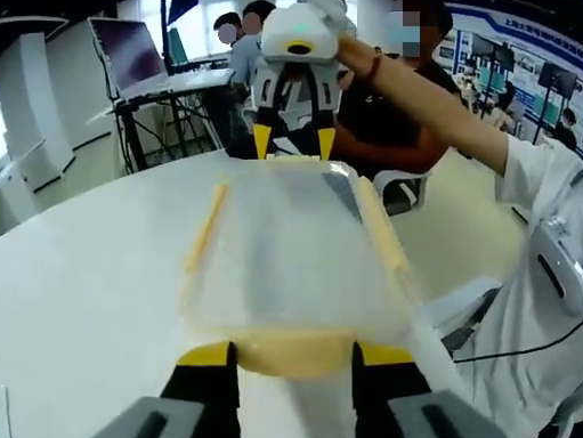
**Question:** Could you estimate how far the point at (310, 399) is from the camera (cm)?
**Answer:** About 15 cm.

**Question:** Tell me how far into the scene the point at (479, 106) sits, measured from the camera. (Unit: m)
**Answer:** The point at (479, 106) sits about 2.35 m away.

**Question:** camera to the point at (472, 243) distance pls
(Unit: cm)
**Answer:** The camera is 120 cm from the point at (472, 243).

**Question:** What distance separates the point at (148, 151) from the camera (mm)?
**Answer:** It's 2179 mm away.

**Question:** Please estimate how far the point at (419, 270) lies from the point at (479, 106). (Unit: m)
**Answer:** It's about 3.03 m.

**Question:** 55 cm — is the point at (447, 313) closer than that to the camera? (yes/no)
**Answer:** Yes.

